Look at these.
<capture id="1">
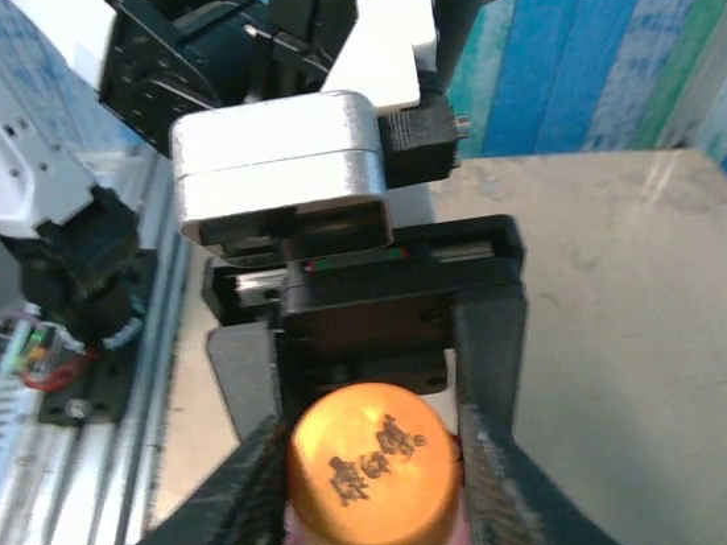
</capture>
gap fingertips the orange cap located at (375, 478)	0.011 metres
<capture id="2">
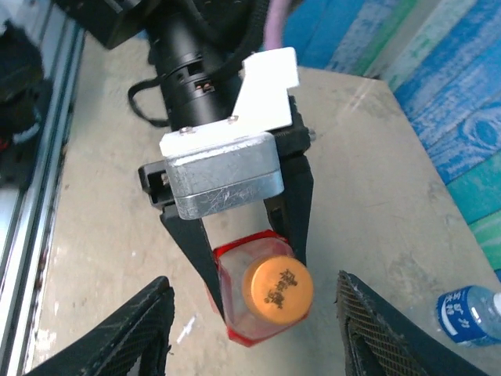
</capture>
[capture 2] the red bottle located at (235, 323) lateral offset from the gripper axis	Left: 0.010 metres
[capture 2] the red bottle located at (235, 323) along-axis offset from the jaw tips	0.043 metres
